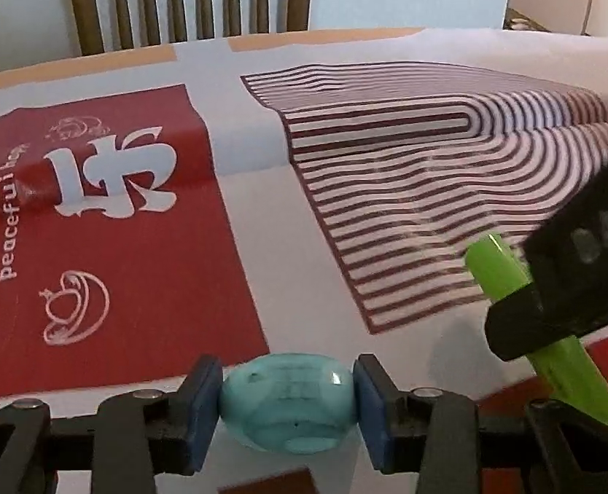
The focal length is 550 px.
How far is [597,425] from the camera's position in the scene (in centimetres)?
8.6

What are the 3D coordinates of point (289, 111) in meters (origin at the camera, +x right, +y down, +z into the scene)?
(-0.007, -0.069, 0.273)

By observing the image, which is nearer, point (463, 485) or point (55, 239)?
point (463, 485)

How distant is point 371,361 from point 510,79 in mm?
288

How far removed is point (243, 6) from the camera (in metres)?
1.00

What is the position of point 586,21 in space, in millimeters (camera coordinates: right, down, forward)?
(1386, -1088, 2241)

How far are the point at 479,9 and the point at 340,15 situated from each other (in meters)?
0.36

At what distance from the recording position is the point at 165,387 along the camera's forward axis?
0.567 ft

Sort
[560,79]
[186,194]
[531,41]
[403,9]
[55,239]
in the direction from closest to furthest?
[55,239], [186,194], [560,79], [531,41], [403,9]

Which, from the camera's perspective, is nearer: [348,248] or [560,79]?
[348,248]

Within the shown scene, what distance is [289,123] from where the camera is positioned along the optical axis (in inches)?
10.43

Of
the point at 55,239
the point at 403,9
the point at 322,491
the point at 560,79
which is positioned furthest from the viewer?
the point at 403,9

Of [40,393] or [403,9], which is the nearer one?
[40,393]

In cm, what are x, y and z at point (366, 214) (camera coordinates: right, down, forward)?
(2.7, -1.4, 23.8)

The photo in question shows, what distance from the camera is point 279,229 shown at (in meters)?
0.23

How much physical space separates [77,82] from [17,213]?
0.14 metres

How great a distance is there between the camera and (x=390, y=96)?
0.31m

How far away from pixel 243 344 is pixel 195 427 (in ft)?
0.27

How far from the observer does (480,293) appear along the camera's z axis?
208 mm

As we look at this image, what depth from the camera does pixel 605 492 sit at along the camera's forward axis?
6.3 cm

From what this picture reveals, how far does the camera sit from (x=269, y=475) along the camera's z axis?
0.503 feet

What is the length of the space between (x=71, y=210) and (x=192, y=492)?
0.468ft

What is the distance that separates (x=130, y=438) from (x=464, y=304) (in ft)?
0.49
